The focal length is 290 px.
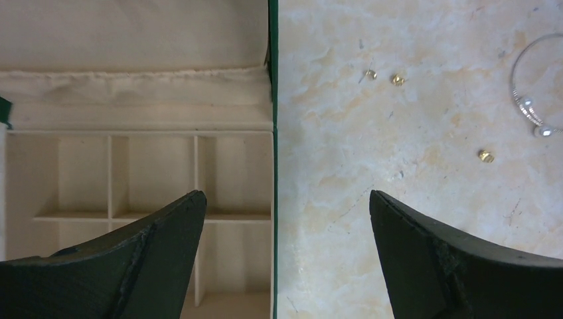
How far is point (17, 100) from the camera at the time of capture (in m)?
0.234

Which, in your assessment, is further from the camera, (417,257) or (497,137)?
(497,137)

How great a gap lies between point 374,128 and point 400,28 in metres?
0.111

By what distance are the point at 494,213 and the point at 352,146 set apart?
17.3 centimetres

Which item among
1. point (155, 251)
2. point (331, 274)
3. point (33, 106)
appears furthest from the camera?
point (331, 274)

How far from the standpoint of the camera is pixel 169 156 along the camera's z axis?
29.5 cm

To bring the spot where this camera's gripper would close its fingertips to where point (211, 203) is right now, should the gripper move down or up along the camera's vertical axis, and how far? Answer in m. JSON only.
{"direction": "down", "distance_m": 0.026}

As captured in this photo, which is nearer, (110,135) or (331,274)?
(110,135)

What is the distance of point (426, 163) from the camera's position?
307 mm

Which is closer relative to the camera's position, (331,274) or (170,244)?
(170,244)

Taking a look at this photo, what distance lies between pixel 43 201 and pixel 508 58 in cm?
50.1

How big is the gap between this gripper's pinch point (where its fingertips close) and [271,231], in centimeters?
16.2

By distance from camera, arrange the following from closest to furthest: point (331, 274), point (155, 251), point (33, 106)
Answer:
point (155, 251) < point (33, 106) < point (331, 274)

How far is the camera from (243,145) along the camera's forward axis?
0.298 meters

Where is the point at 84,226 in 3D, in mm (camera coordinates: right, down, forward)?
(-208, 69, 293)

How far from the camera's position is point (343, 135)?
0.998 feet

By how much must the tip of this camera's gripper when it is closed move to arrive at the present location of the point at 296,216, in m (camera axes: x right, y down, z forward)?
(0.011, 0.041, 0.153)

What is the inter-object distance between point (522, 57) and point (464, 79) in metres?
0.069

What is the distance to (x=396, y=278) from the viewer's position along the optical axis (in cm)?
11.2

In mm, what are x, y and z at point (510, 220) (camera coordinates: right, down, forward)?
(245, 66, 309)

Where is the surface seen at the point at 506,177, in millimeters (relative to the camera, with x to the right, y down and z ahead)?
(240, 20, 309)

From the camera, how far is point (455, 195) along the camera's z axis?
30.7 centimetres

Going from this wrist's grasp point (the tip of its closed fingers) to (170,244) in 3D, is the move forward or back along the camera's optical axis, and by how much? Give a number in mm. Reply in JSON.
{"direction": "back", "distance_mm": 44}

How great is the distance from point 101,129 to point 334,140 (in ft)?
0.719

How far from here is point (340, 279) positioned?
0.304 metres

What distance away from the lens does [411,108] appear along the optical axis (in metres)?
0.306

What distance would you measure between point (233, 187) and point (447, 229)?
0.233m
